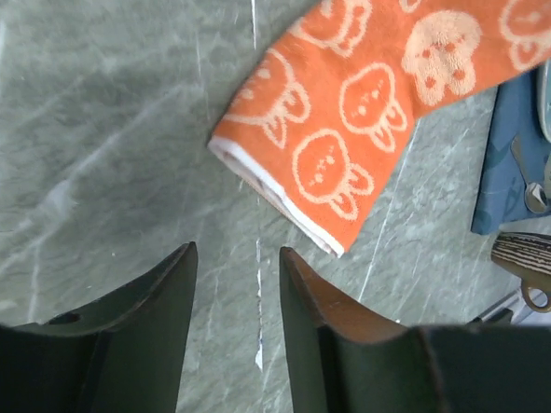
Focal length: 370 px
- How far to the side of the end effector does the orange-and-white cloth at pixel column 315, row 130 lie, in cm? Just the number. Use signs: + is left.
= -4.4
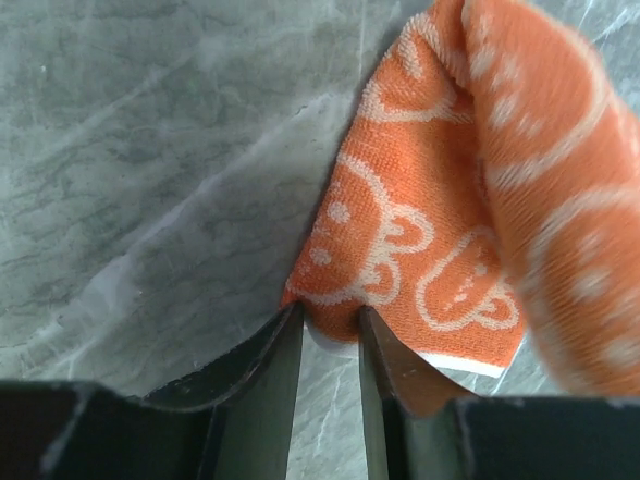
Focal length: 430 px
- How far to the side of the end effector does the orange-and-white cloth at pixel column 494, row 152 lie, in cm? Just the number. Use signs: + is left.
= -4.5
